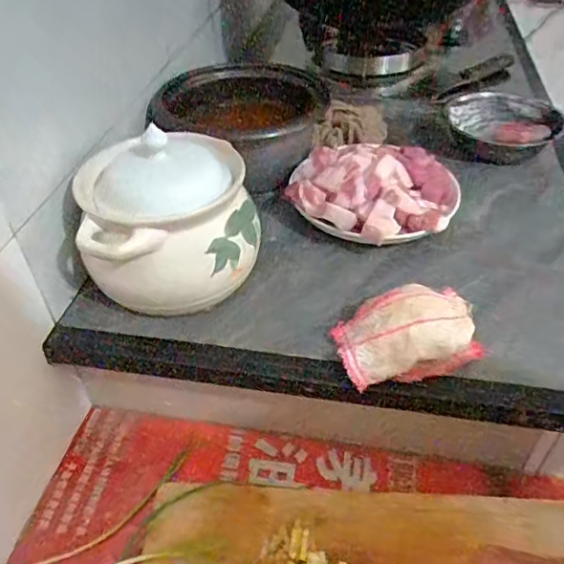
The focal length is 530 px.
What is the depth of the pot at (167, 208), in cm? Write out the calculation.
Edges: (154, 124), (154, 316)
Actual span ≈ 18.7 cm
Span in the image = 316 − 124 = 192 px
Distance = focal length × actual span / span in the image = 530 × 18.7 / 192 = 51.6 cm
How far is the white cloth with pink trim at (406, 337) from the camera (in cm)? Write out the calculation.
Edges: (338, 355), (472, 314)
Actual span ≈ 12.4 cm
Span in the image = √((472 − 338)² + (355 − 314)²) = 140 px
Distance = focal length × actual span / span in the image = 530 × 12.4 / 140 = 46.9 cm
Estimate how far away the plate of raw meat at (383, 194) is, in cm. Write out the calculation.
Edges: (284, 190), (459, 204)
Actual span ≈ 20.6 cm
Span in the image = √((459 − 284)² + (204 − 190)²) = 176 px
Distance = focal length × actual span / span in the image = 530 × 20.6 / 176 = 62.0 cm
